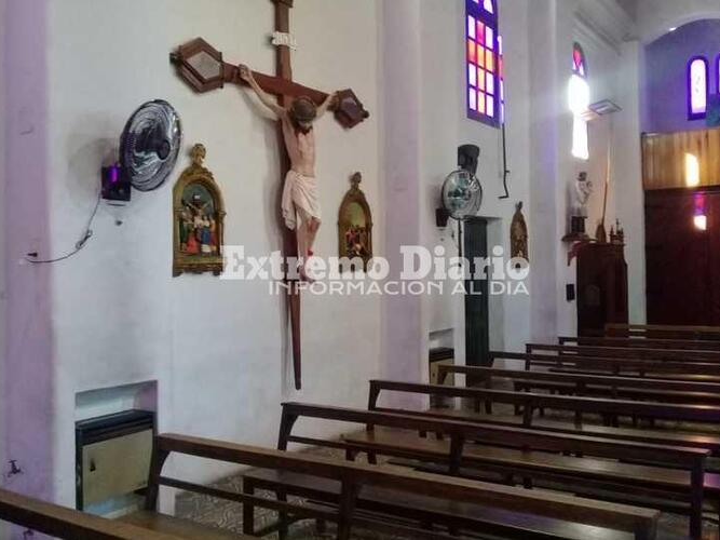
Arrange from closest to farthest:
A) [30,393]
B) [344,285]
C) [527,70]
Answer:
[30,393] < [344,285] < [527,70]

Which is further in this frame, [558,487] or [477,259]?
[477,259]

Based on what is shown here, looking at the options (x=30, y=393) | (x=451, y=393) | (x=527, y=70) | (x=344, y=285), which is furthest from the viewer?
(x=527, y=70)

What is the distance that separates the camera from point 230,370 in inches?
217

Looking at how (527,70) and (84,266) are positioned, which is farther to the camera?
(527,70)

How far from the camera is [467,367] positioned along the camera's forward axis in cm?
580

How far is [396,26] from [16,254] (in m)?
4.66

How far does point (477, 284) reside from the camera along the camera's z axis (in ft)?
30.9

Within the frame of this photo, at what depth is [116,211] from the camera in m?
4.20

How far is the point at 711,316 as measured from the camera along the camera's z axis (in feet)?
43.2

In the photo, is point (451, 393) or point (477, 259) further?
point (477, 259)

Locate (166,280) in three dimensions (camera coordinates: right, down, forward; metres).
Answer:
(-1.21, 0.06, 4.51)

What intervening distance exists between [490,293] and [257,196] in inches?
188

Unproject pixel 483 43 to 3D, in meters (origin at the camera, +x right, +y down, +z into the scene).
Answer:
(1.61, -2.95, 9.33)

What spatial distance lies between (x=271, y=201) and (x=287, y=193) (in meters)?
0.17

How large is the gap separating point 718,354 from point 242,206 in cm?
452

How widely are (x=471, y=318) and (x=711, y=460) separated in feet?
13.2

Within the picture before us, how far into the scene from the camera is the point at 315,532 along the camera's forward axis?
4175 mm

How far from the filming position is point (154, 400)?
4.42m

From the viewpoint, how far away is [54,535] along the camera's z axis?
232 centimetres

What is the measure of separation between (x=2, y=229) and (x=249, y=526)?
206 centimetres

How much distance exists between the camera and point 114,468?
4.19 m

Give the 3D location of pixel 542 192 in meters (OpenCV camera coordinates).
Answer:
(2.65, -1.12, 10.35)
